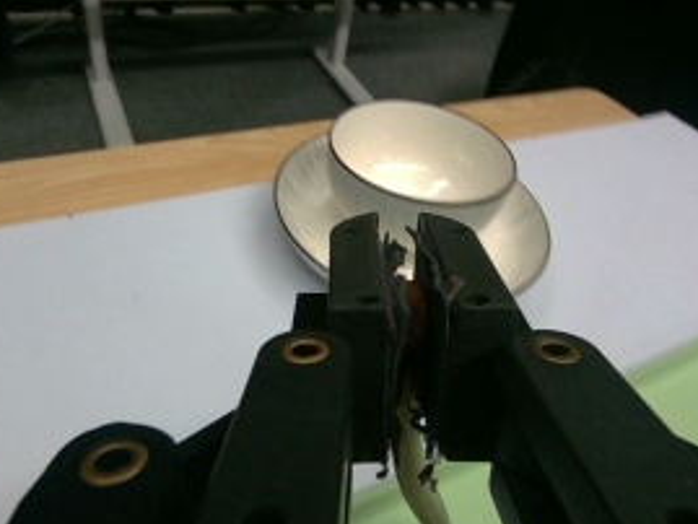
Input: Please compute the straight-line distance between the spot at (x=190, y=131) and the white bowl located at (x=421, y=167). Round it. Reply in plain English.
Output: My estimate is 4ft.
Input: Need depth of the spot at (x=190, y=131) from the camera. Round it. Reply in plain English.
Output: It's about 5ft away.
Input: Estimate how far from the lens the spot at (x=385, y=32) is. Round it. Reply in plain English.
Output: 8ft from the camera.
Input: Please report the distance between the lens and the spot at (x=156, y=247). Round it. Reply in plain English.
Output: 1ft.
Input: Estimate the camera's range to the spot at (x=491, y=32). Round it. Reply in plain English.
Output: Estimated at 8ft.
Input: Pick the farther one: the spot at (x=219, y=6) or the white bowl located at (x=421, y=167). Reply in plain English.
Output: I think the spot at (x=219, y=6).
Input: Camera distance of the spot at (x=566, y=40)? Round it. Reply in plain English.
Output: Somewhere near 5ft.
